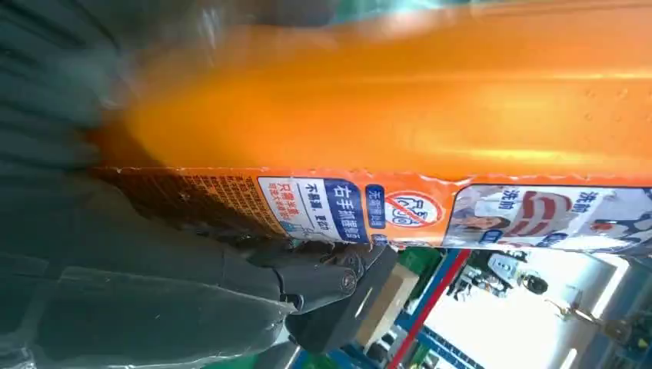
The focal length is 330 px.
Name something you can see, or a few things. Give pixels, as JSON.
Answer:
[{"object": "label", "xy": [339, 208]}]

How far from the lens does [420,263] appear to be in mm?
1950

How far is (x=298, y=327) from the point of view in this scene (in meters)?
0.647

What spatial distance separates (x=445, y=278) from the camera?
179.4cm
